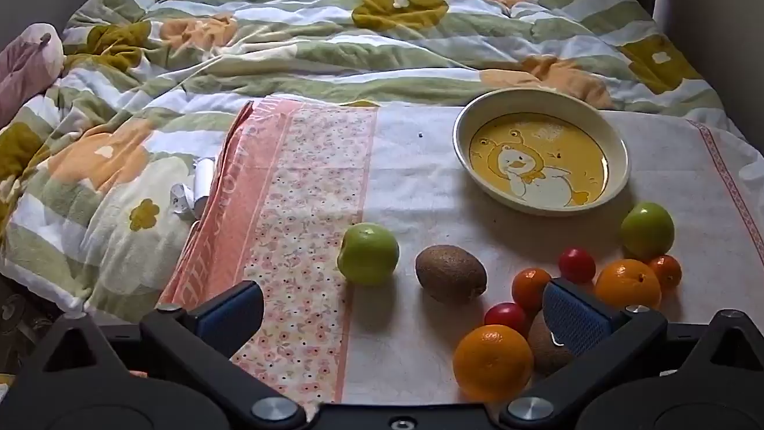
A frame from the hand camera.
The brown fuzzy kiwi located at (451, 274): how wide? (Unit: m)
0.058 metres
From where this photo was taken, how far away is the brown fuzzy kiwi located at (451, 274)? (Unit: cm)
34.4 centimetres
